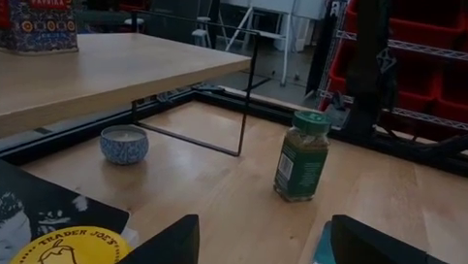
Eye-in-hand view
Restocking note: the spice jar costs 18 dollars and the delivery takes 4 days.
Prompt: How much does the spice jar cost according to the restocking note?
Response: The spice jar costs 18 dollars.

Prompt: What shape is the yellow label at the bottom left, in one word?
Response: Round

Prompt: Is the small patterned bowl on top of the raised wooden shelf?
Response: No, the patterned bowl is on the lower wooden surface.

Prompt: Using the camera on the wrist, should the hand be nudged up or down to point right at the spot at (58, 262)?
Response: Down.

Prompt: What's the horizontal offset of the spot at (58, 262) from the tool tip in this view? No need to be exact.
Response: Left by 3 inches.

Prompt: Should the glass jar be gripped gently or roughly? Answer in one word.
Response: Gently

